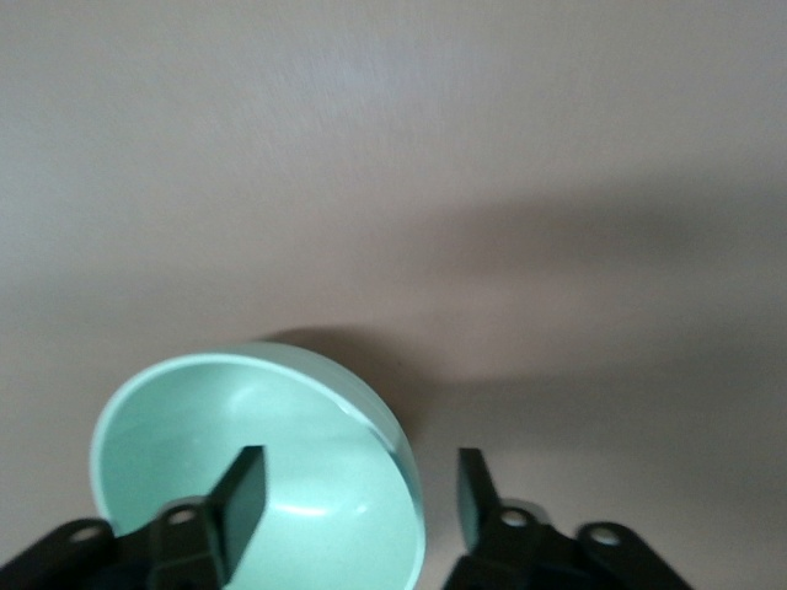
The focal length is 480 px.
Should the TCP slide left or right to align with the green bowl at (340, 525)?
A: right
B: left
B: left

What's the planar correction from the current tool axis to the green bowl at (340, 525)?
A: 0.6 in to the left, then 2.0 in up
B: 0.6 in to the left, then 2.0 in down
B: 0.6 in to the left, then 2.0 in down

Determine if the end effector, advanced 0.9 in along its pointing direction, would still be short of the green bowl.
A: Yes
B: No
A: Yes

